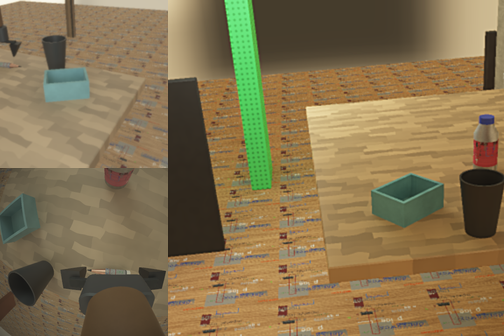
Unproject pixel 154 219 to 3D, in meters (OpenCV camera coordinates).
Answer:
(0.145, -0.069, 0.166)

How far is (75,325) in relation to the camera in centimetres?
121.9

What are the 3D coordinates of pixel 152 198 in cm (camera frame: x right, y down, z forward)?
(13.7, -11.4, 15.7)

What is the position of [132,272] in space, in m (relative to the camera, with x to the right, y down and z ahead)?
(0.105, 0.048, 0.203)

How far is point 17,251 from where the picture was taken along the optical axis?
0.258m

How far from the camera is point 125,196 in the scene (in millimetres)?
170

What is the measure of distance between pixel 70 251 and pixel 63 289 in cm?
10.7

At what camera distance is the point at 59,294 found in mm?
257

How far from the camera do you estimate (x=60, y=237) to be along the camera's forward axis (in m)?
0.219

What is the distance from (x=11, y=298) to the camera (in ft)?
4.253

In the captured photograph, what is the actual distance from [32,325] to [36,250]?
217.1cm

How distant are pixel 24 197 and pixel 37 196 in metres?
0.043

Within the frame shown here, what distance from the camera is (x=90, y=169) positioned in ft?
0.562

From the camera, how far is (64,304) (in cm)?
113.2

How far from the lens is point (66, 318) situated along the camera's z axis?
1.205 meters

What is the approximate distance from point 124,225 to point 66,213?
4.86 inches
